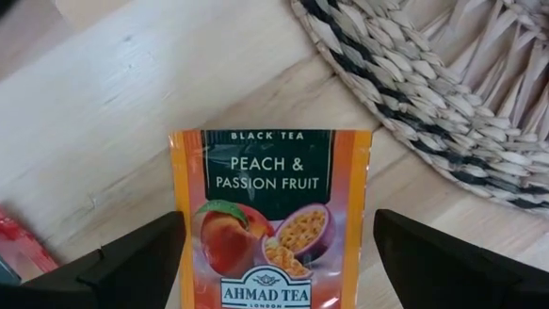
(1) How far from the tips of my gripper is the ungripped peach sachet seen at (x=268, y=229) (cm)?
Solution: That's about 1.0 centimeters.
